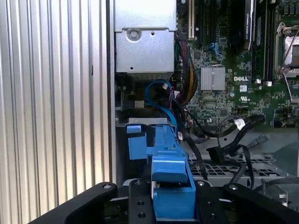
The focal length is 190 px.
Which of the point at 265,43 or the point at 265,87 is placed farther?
the point at 265,87

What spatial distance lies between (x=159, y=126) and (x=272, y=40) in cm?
27.6

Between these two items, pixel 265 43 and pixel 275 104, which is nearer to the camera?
pixel 265 43

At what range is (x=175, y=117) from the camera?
267 millimetres

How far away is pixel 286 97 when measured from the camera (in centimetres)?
34.1

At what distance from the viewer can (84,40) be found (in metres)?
0.360

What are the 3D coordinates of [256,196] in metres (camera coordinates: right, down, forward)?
(0.057, 0.044, 0.098)

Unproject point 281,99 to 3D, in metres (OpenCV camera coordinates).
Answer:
(0.246, -0.027, 0.342)

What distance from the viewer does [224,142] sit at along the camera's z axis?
361mm

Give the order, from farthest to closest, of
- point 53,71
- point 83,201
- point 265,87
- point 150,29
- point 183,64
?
point 53,71 → point 265,87 → point 183,64 → point 150,29 → point 83,201

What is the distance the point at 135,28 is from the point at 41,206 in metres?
0.400

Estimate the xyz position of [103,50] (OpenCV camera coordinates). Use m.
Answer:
(-0.090, -0.126, 0.361)

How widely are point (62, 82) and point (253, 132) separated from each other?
0.387 metres

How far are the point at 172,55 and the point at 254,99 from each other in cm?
22.7

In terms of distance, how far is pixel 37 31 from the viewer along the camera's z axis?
356 millimetres

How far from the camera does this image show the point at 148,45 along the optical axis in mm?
196

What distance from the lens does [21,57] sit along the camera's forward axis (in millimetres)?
360

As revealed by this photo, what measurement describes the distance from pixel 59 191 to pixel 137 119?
0.287m

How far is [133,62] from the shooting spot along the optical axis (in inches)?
7.78

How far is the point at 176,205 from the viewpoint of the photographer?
100 millimetres

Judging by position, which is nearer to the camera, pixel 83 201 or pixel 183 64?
pixel 83 201

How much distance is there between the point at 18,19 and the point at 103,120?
0.255m

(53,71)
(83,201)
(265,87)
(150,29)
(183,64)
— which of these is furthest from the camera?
(53,71)
